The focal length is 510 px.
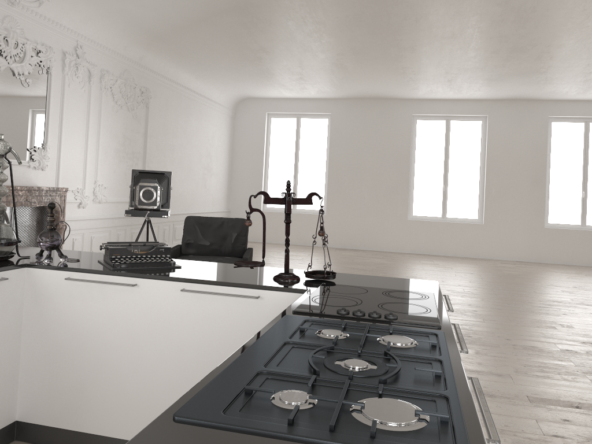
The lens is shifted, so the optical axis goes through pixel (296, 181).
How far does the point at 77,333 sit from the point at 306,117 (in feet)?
37.2

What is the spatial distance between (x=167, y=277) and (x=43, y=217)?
16.0ft

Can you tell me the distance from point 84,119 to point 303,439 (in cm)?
756

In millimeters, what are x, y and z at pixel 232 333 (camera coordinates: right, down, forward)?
(-290, 693, 2319)

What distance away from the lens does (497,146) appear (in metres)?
12.3

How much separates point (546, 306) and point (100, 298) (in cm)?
608

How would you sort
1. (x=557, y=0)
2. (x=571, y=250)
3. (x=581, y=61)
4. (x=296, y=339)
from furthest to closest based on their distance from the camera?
(x=571, y=250)
(x=581, y=61)
(x=557, y=0)
(x=296, y=339)

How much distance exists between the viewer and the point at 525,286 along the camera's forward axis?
327 inches

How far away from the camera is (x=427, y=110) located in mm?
12660

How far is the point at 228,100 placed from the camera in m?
13.1

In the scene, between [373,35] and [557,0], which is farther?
[373,35]

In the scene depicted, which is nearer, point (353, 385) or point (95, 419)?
point (353, 385)

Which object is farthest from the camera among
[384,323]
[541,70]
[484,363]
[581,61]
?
[541,70]

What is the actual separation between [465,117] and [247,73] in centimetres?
555

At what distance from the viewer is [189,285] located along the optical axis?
7.79 ft

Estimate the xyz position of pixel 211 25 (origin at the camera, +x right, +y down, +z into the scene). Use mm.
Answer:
(-1287, -2377, 7819)

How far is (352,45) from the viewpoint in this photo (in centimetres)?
849

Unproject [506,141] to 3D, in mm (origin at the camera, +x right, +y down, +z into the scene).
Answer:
(5026, -951, 12223)

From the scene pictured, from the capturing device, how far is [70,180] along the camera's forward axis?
735 centimetres

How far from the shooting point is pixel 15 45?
20.5 ft

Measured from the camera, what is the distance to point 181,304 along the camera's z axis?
2.38m

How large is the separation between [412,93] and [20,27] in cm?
838

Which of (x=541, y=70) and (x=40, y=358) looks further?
(x=541, y=70)
